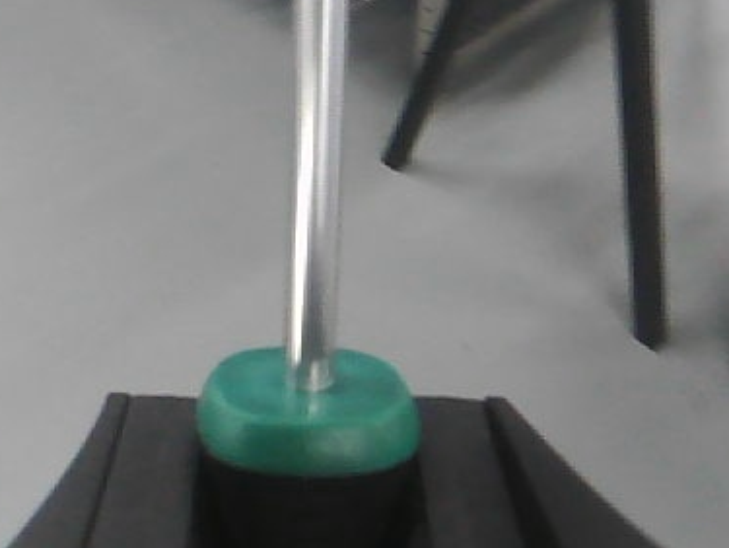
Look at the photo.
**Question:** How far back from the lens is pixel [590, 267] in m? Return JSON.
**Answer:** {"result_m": 1.64}

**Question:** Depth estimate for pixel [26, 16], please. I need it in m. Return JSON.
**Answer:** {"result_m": 2.08}

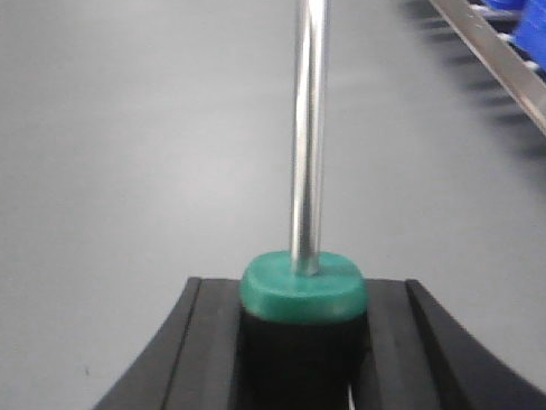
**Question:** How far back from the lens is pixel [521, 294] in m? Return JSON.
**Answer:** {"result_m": 1.39}

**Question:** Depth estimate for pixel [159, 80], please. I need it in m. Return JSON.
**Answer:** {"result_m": 2.03}

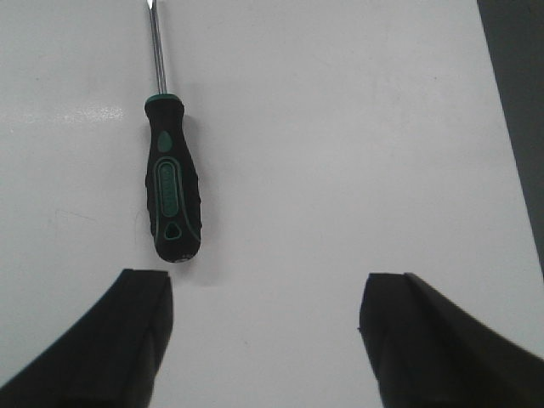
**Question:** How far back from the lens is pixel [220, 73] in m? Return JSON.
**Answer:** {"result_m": 0.31}

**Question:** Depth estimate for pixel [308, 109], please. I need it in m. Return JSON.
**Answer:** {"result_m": 0.31}

